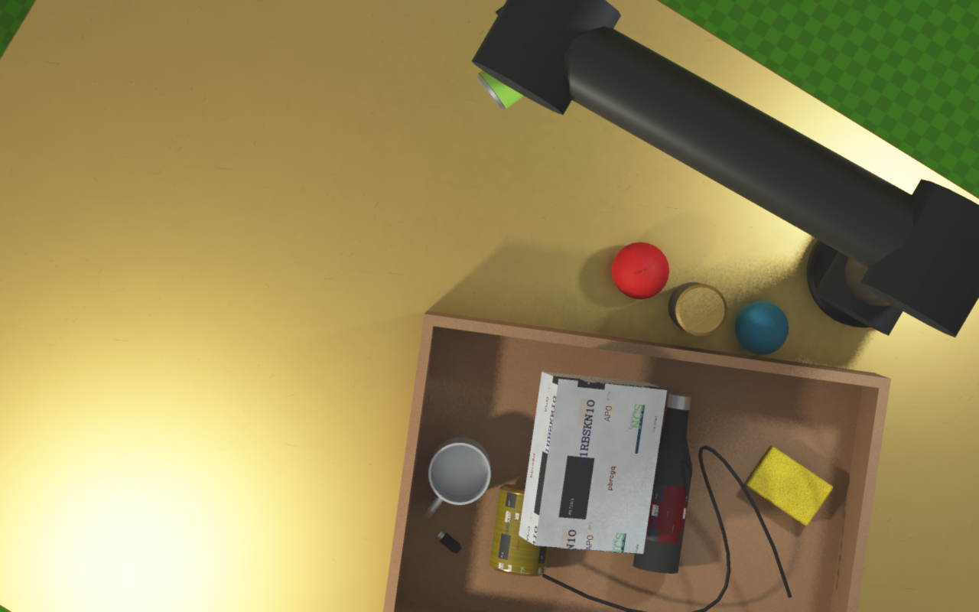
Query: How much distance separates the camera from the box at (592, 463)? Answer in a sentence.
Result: The distance from the camera to the box at (592, 463) comes out to 2.65 m.
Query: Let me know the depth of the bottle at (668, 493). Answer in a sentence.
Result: As far as I can tell, the bottle at (668, 493) is 2.77 m from the camera.
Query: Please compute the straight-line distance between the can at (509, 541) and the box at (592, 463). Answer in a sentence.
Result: The direct distance between the can at (509, 541) and the box at (592, 463) works out to 0.18 m.
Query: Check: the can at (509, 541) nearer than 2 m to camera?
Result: Nope.
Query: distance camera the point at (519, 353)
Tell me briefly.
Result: The scene depth at the point at (519, 353) is 2.82 m.
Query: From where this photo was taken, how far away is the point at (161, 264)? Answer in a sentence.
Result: The distance between the lens and the point at (161, 264) is 2.82 m.
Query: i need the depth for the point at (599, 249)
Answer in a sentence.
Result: The camera sees the point at (599, 249) at a depth of 2.82 m.
